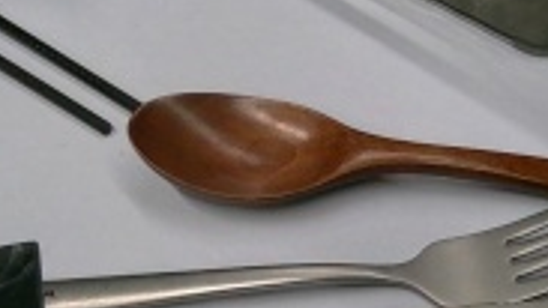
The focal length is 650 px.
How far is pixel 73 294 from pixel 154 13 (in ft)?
0.452

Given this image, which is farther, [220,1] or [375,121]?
[220,1]

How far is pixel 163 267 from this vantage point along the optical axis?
178 millimetres

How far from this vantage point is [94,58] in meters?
0.256

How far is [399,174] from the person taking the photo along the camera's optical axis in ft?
0.632

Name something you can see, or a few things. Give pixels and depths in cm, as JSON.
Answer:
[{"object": "steel fork", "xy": [495, 264], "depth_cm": 16.5}, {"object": "spoon", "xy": [256, 148], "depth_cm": 19.5}]

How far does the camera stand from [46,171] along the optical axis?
0.697ft

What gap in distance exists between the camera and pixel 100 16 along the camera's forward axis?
0.276 m

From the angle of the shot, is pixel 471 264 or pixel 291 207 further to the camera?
pixel 291 207

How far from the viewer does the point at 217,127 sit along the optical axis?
199mm

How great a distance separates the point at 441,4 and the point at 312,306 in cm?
14.2

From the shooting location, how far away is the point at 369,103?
0.714 feet

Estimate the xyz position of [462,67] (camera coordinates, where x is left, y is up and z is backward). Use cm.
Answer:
(-6.5, 2.9, -22.5)

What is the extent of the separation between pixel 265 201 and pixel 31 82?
114 millimetres

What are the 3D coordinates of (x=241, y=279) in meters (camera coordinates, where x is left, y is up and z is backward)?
(0.009, -0.033, -0.171)

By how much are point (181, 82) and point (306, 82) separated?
45 mm

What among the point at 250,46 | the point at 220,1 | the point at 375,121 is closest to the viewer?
the point at 375,121

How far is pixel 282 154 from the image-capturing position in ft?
0.632
